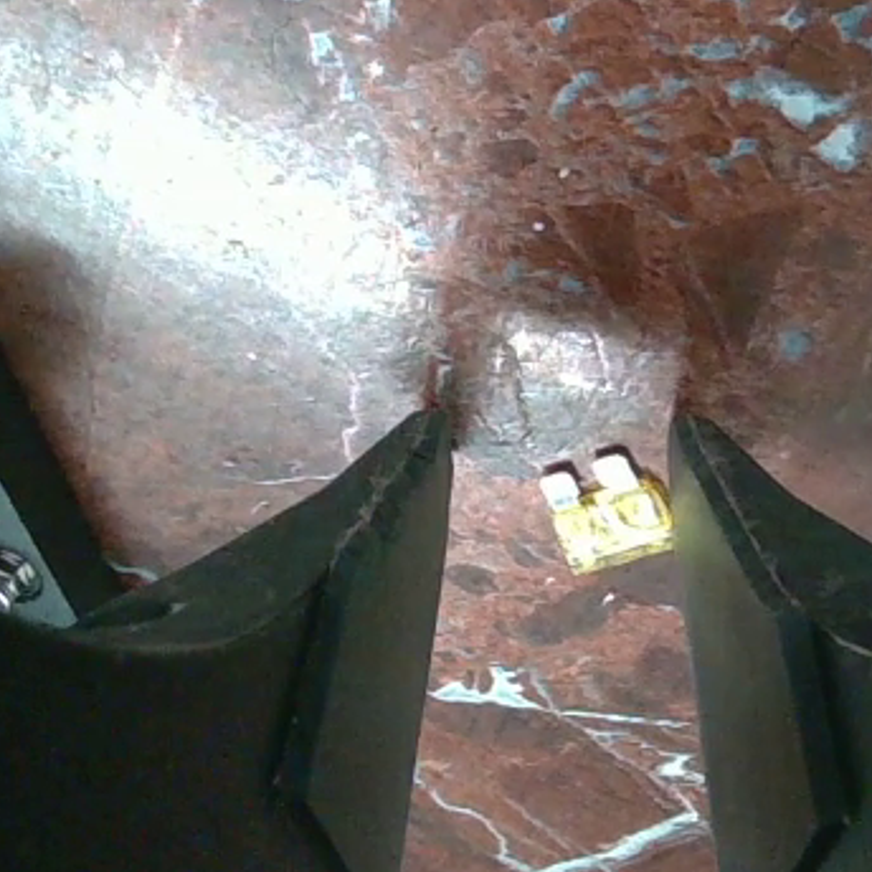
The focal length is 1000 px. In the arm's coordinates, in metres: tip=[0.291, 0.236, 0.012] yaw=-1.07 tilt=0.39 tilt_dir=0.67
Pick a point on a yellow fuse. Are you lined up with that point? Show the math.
Yellow fuse: pixel (604, 523)
Spot straight below the gripper: (527, 423)
Offset right in the image ≈ 0.013 m
Offset up in the image ≈ -0.018 m
Image right, in the arm's axes = (cos(yaw), sin(yaw)) = (cos(-1.07), sin(-1.07)) = (0.480, -0.877)
Image up, in the arm's axes = (-sin(yaw), cos(yaw)) = (0.877, 0.480)
Move = offset right × image right + offset up × image up = 0.013 × (0.480, -0.877) + (-0.018) × (0.877, 0.480) = (-0.010, -0.020) m
Target = tip + move = (0.291, 0.236) + (-0.010, -0.020) = (0.281, 0.216) m
Length of the move = √((-0.010)² + (-0.020)²) = 0.022 m
Lined up (within 0.02 m)? 0.022 ≥ 0.02, so no
